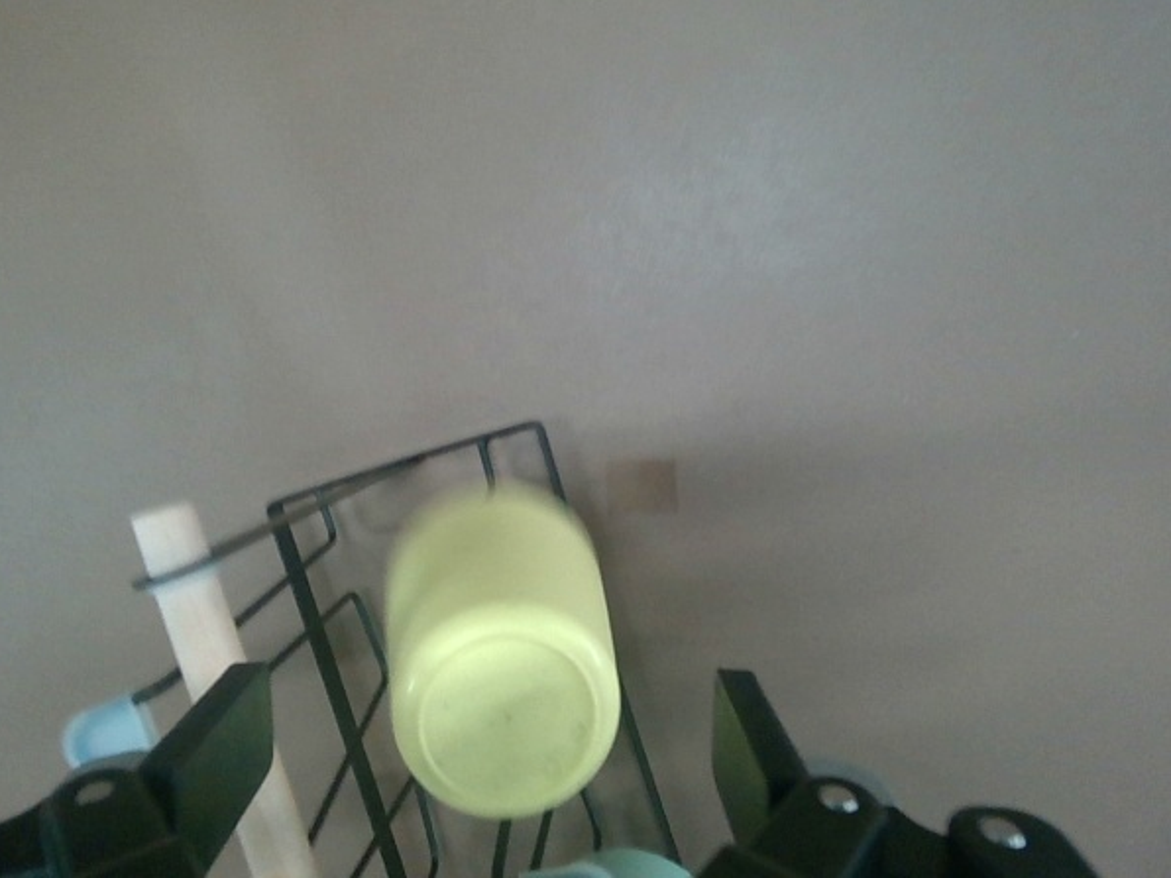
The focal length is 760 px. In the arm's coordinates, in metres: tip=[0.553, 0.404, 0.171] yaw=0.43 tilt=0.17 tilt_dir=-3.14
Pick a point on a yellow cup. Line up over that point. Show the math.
Yellow cup: at (498, 621)
Going straight down, the gripper lands at: (523, 640)
Error right in the picture ≈ -0.006 m
Error up in the picture ≈ 0.005 m
Picture right, in the arm's axes = (cos(yaw), sin(yaw)) = (cos(0.43), sin(0.43)) = (0.909, 0.417)
Picture up, in the arm's axes = (-sin(yaw), cos(yaw)) = (-0.417, 0.909)
Move = error right × picture right + error up × picture up = -0.006 × (0.909, 0.417) + 0.005 × (-0.417, 0.909) = (-0.008, 0.002) m
New position = tip + move = (0.553, 0.404) + (-0.008, 0.002) = (0.545, 0.406) m
Length of the move = √((-0.008)² + 0.002²) = 0.008 m
Lined up before moving (within 0.02 m)? 0.008 < 0.02, so yes
